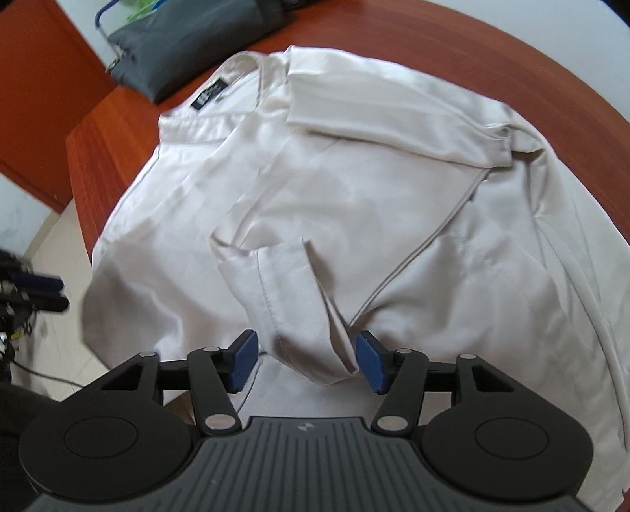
Which is farther from the spot the photo was taken from, the spot at 242,245 or the spot at 474,284?
Answer:
spot at 242,245
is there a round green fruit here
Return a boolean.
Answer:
False
What's the camera depth reading for the shirt @ 354,177 (centimeters)? Round it. Leave out the unit.
Answer:
27
